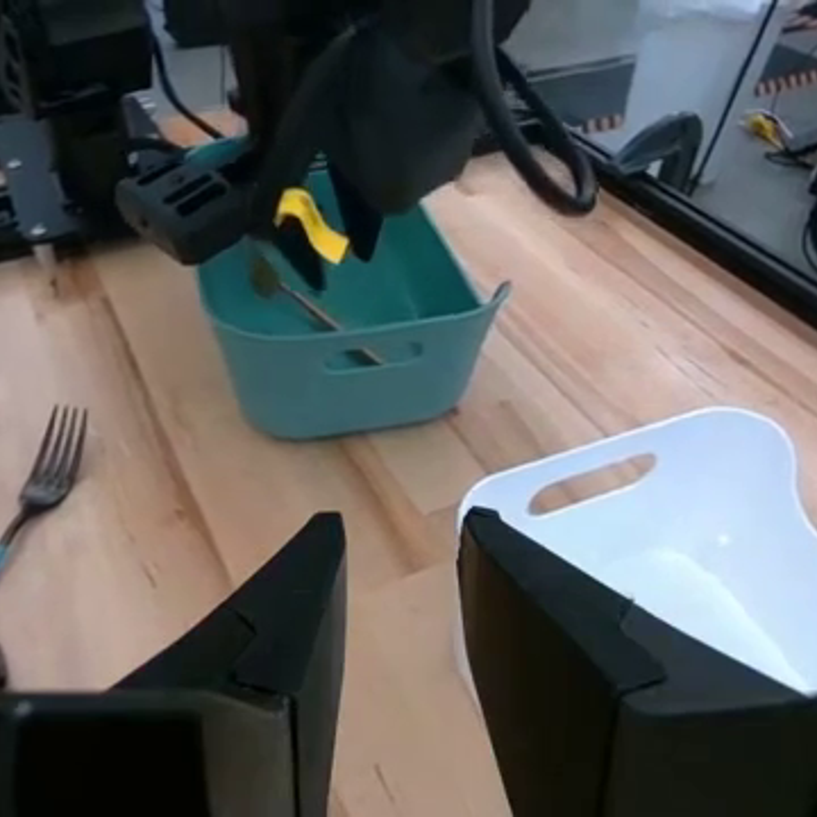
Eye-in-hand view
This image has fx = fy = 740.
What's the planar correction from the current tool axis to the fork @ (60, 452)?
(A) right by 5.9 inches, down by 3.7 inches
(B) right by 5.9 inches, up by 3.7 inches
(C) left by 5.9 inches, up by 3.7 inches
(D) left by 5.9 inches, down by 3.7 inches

(D)

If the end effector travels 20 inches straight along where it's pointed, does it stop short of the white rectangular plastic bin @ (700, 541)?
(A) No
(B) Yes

(A)

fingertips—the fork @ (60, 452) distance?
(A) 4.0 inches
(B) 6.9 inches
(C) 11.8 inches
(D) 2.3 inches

(C)

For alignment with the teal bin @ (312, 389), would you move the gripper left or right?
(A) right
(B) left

(B)

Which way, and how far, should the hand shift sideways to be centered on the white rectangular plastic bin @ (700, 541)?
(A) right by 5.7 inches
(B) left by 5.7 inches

(A)

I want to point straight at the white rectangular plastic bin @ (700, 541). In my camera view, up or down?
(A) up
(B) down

(B)

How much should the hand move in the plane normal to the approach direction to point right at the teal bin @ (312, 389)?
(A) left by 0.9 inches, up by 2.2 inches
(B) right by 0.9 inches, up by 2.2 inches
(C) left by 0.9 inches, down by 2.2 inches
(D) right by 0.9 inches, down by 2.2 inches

(C)

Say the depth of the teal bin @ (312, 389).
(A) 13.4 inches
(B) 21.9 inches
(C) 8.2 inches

(A)

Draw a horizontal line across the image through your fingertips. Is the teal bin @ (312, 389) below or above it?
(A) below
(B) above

(B)

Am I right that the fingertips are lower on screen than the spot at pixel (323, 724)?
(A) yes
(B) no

(B)

